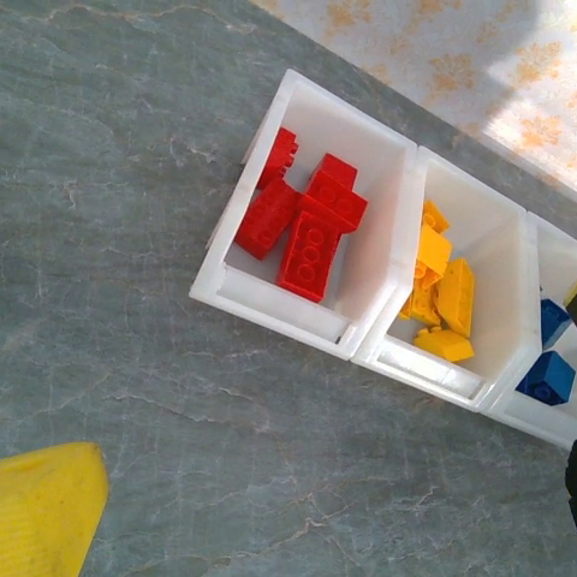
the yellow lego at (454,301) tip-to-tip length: 0.062m.
